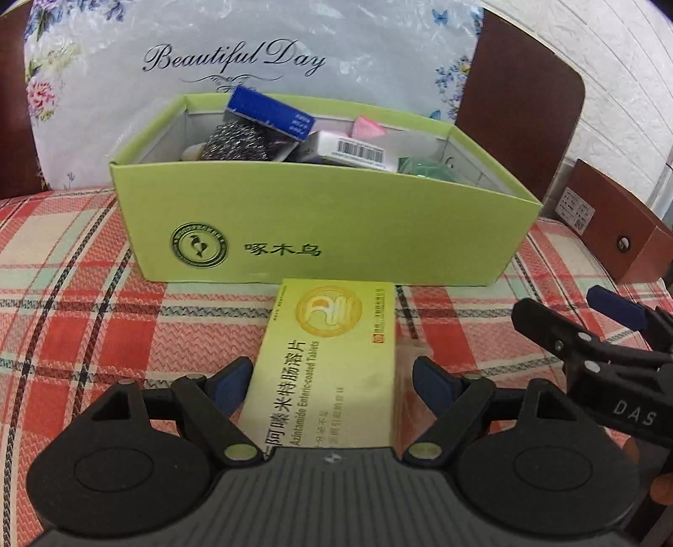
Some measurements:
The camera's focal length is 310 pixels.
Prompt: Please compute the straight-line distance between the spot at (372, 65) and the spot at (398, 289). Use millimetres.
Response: 218 millimetres

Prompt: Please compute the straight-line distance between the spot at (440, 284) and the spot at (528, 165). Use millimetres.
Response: 277 millimetres

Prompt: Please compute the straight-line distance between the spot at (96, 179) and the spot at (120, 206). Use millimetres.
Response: 212 millimetres

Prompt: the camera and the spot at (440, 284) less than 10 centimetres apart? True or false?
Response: False

